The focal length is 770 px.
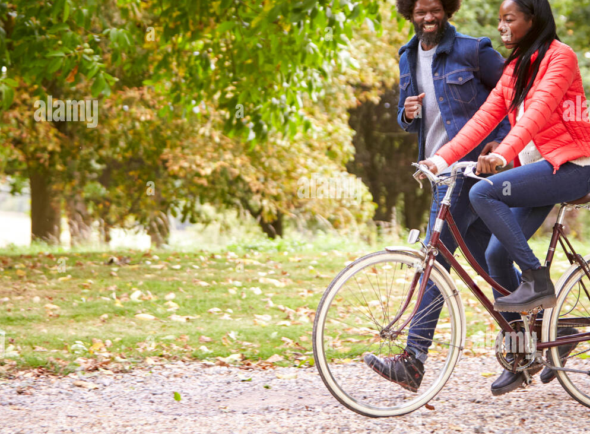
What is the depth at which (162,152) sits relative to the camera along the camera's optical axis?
13.6 metres

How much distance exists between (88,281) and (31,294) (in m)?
0.81

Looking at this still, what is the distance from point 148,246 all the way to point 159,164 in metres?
2.28

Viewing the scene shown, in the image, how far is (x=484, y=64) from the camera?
3.88 m

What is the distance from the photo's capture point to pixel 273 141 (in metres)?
14.0

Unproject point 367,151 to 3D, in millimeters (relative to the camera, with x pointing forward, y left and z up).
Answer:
(21680, -2030, 1837)

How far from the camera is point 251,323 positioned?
244 inches

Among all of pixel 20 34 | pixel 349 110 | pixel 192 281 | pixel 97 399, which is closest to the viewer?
pixel 97 399

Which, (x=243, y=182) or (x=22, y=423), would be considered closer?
(x=22, y=423)

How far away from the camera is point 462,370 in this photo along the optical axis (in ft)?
15.3

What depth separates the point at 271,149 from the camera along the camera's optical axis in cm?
1401

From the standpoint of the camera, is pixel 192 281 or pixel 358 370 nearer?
pixel 358 370

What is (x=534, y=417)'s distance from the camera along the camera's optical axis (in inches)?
141

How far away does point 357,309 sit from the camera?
4235mm

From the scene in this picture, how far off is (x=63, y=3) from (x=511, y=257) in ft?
12.6

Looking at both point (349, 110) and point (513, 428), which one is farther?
point (349, 110)

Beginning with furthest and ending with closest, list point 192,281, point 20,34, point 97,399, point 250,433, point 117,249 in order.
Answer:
point 117,249 → point 192,281 → point 20,34 → point 97,399 → point 250,433

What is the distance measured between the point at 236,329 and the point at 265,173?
8448mm

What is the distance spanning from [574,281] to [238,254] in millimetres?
6868

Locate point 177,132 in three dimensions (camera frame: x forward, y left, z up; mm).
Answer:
(13502, 2028, 1471)

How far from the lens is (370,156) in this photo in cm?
2182

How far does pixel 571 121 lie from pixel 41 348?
12.1ft

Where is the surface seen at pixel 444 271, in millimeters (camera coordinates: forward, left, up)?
(3574, -695, -254)
